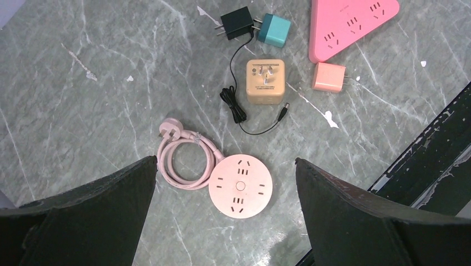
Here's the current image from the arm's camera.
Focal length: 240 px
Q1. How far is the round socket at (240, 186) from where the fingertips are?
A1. 236 mm

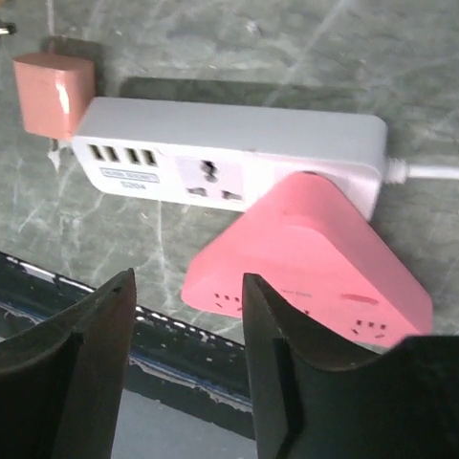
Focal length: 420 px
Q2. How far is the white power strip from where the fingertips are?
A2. 76 mm

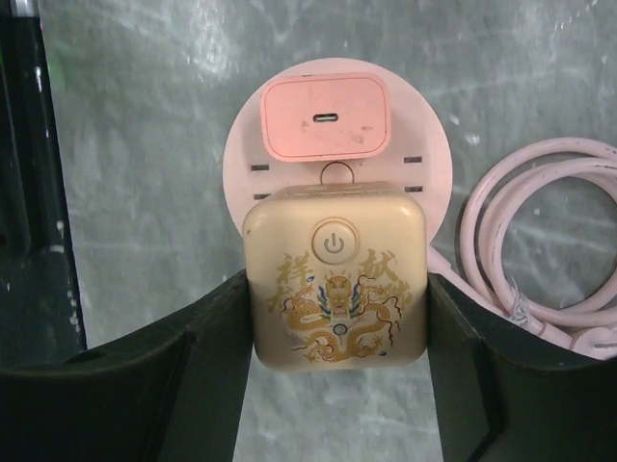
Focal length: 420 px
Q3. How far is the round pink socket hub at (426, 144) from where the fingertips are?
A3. 71 mm

